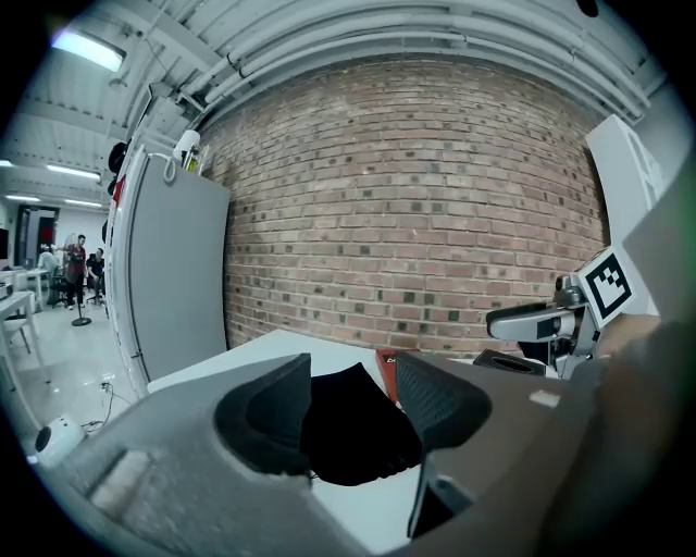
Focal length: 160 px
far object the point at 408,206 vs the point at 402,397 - The point at 408,206
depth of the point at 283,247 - 74.6 cm
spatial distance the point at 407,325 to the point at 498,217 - 56.5 cm
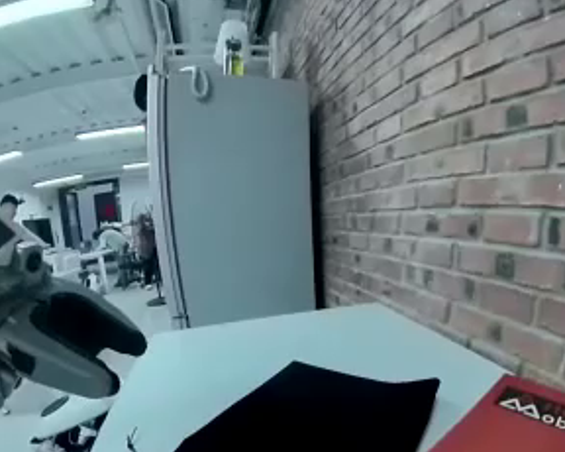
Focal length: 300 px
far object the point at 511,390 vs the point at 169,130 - The point at 169,130
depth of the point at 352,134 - 93.1 cm
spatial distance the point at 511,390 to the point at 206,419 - 38.5 cm
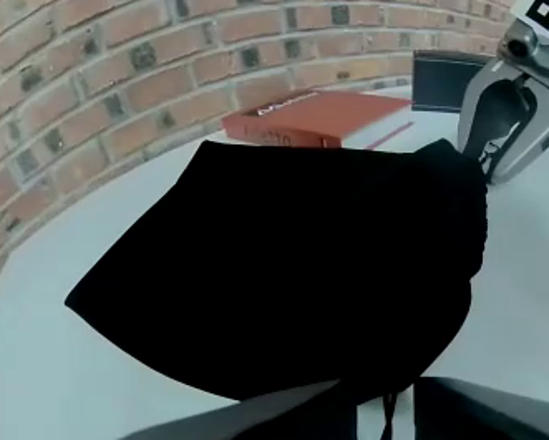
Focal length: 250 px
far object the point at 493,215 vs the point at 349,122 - The point at 349,122
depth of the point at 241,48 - 44.8 cm
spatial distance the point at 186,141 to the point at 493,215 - 50.9 cm
